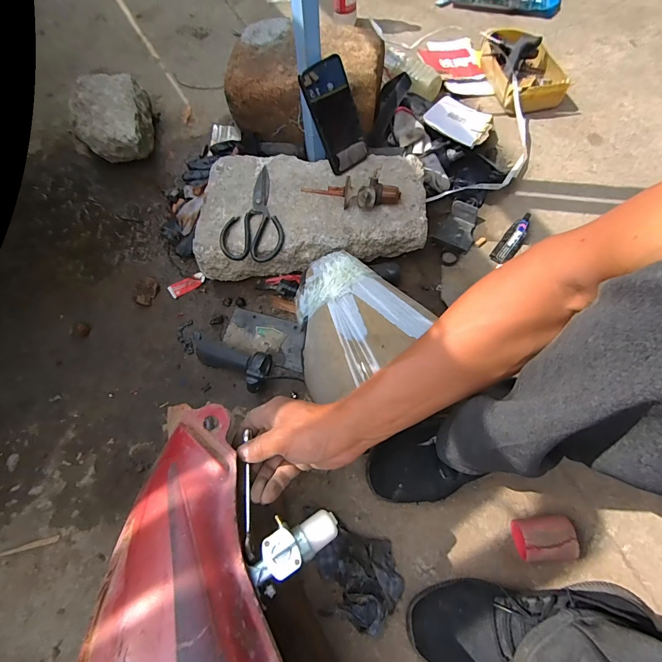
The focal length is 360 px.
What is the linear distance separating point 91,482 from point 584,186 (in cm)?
110.1

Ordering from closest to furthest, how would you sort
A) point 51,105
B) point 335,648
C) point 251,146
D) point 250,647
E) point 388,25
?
point 250,647 < point 335,648 < point 251,146 < point 51,105 < point 388,25

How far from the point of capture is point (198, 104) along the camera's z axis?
0.914 meters

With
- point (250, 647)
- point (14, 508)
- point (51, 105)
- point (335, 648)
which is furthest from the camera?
point (51, 105)

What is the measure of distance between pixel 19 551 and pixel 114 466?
0.534 feet

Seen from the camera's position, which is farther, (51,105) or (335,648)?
(51,105)

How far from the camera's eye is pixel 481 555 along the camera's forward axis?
1.672 feet

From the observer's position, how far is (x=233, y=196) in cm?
66.6

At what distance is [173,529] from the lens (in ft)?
1.045

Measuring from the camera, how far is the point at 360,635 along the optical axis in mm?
482

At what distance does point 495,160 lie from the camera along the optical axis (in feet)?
2.716

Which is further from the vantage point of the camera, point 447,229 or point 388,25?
point 388,25

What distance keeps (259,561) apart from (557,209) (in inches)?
32.76

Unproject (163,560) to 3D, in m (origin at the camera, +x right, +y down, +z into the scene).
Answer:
(-0.141, 0.193, 0.301)

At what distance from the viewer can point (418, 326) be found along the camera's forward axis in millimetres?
518

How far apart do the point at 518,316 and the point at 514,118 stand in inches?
31.70

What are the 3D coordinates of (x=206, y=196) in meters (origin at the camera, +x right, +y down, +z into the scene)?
(-0.235, -0.254, 0.677)

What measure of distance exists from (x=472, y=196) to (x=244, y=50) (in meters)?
0.562

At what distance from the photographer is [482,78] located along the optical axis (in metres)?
0.937

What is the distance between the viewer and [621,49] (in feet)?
3.198

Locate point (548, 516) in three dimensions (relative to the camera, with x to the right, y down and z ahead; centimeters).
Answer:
(31.3, 26.6, 51.6)

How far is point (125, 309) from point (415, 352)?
59.2cm
